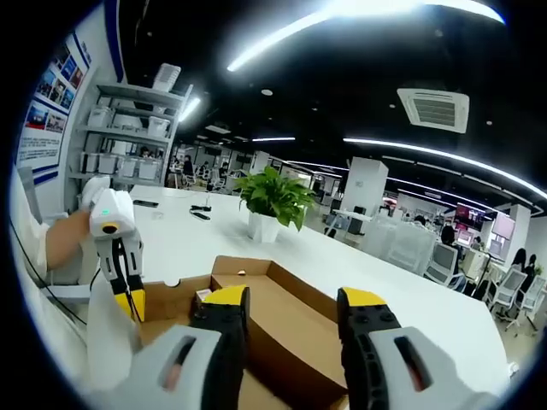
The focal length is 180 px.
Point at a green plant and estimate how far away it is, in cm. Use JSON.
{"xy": [278, 196], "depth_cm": 71.9}
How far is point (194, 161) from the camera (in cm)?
526.7
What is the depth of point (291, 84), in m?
2.484
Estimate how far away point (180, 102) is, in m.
1.671
